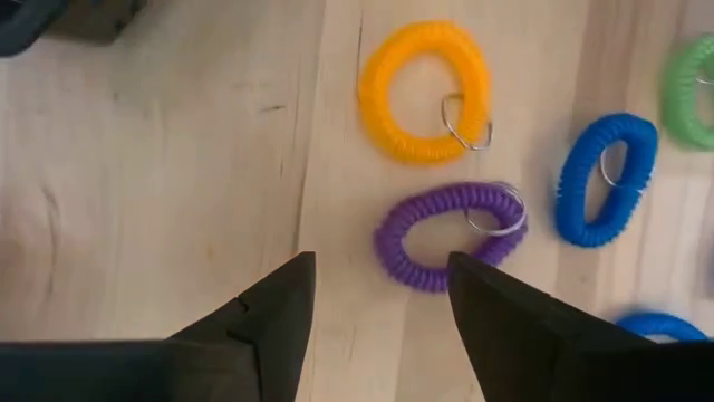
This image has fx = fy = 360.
<question>Which sits closer to the camera, the spot at x=678, y=83 or the spot at x=249, y=27, in this frame? Answer in a sentence.</question>
<answer>Looking at the spot at x=678, y=83 and the spot at x=249, y=27, what sits nearer the lens is the spot at x=249, y=27.</answer>
<question>Depth of the desk near x=146, y=168 from the viewer in cm? Answer in a sentence.</question>
<answer>The photo places the desk near x=146, y=168 at a depth of 11.7cm.</answer>
<question>How far does the spot at x=503, y=55 lie from the point of view of this shot in cm? Answer in a sentence.</question>
<answer>Judging by eye, the spot at x=503, y=55 is 14.3cm from the camera.</answer>
<question>So how far away from us is the spot at x=210, y=233 in this picture in cm? Answer in a sentence.</question>
<answer>From where the picture was taken, the spot at x=210, y=233 is about 12.4cm away.</answer>
<question>Check whether the distance from the camera to the spot at x=528, y=356 is below 10cm. Return a boolean.</question>
<answer>True</answer>
<question>How far is the spot at x=329, y=21 from me, looking through this camera in cm? Answer in a sentence.</question>
<answer>The scene depth at the spot at x=329, y=21 is 12.6cm.</answer>
<question>Give the depth of the spot at x=55, y=321 relative to the camera. In cm, please. Answer in a sentence.</question>
<answer>From the viewpoint of this photo, the spot at x=55, y=321 is 11.6cm away.</answer>
